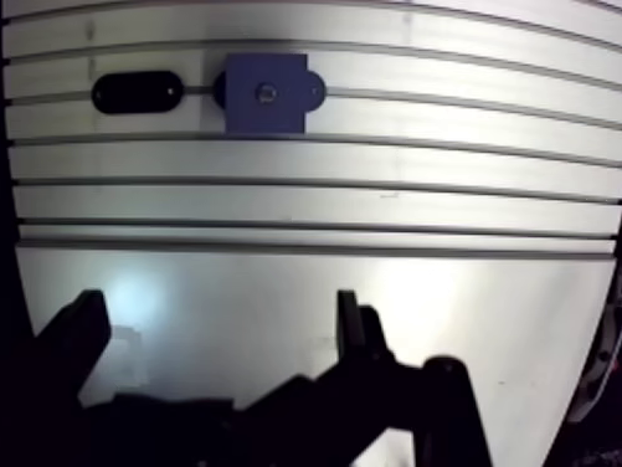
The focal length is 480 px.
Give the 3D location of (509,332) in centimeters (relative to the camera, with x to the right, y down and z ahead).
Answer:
(26.5, 13.0, 58.5)

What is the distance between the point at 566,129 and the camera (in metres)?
0.51

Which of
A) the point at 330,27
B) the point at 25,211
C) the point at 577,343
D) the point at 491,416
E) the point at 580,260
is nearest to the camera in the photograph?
the point at 330,27

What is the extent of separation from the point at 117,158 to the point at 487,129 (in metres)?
0.42

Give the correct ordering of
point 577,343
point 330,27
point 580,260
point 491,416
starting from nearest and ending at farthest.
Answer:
point 330,27
point 580,260
point 577,343
point 491,416

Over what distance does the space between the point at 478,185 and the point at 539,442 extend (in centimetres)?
46.1

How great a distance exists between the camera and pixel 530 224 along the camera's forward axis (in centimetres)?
54.7

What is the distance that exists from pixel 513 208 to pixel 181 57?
418mm

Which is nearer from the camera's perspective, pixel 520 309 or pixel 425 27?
pixel 425 27

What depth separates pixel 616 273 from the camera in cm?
56.7

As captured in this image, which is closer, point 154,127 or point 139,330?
point 154,127

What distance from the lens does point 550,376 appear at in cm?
61.7

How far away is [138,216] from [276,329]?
0.701ft

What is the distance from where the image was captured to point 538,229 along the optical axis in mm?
549

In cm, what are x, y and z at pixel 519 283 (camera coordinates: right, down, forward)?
(26.4, 6.2, 56.0)

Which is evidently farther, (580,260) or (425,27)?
(580,260)

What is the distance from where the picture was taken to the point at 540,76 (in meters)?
0.49

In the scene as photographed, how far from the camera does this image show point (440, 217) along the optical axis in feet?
1.77

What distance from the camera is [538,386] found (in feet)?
2.04

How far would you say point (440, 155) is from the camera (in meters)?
0.52

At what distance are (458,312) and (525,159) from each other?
0.21 metres

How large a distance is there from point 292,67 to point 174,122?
15.6 centimetres

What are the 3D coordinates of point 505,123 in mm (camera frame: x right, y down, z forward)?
(224, -127, 505)
